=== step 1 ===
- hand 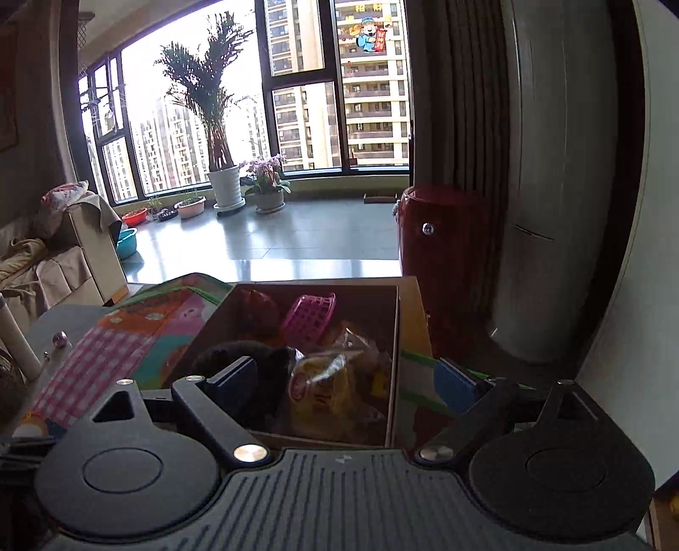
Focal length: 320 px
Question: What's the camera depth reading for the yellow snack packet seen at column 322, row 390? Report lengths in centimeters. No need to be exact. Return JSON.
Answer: {"estimate_cm": 23}

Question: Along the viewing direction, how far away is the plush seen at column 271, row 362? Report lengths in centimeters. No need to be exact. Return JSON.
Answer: {"estimate_cm": 25}

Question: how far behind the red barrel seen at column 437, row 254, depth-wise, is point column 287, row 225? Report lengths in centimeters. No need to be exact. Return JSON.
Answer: {"estimate_cm": 155}

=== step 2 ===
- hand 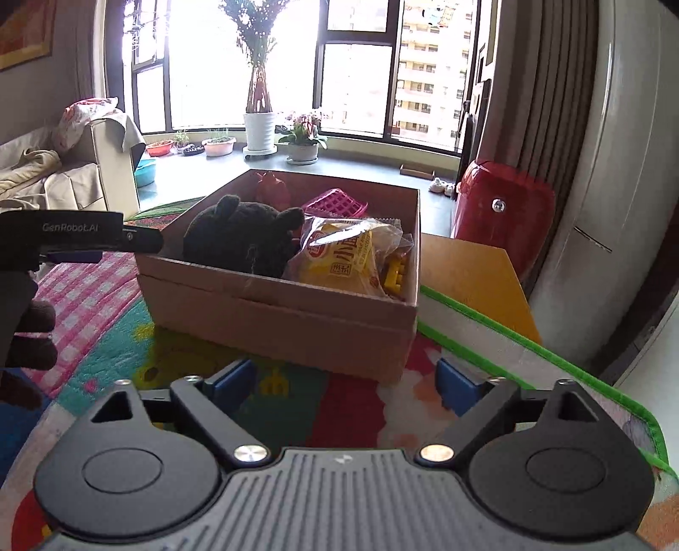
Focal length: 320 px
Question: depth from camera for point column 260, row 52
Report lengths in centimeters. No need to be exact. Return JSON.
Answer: {"estimate_cm": 210}

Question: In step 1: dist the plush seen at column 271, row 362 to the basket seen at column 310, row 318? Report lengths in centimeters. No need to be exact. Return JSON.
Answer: {"estimate_cm": 8}

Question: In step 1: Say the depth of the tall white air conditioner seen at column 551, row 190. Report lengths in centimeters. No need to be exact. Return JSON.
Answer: {"estimate_cm": 68}

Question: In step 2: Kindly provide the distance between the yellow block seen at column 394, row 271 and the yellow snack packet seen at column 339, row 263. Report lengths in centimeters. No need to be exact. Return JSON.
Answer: {"estimate_cm": 5}

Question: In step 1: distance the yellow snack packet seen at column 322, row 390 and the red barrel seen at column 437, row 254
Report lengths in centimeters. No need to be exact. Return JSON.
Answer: {"estimate_cm": 65}

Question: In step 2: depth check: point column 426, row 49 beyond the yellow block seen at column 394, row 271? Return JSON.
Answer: {"estimate": true}

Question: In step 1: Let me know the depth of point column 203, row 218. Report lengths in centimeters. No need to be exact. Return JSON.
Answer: {"estimate_cm": 274}

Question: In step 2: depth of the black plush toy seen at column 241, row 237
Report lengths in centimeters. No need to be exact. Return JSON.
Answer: {"estimate_cm": 21}

